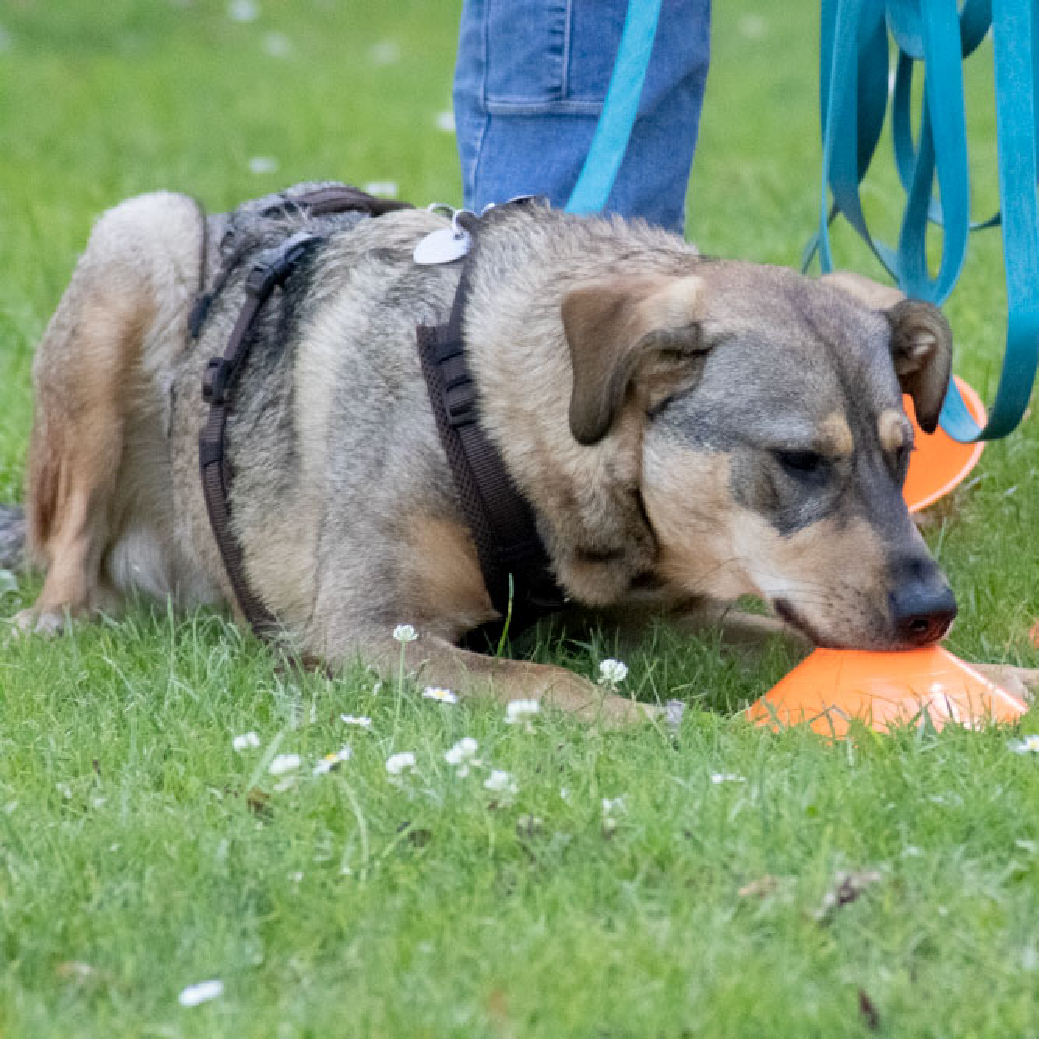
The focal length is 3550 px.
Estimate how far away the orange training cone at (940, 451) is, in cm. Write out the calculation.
Edge pixels: (958, 377), (910, 512)
Real span: about 40.8 cm
Span in the image = sqrt((958 - 910)^2 + (512 - 377)^2) = 143 px
Depth = focal length * real span / span in the image = 3550 * 40.8 / 143 = 1012.9 cm
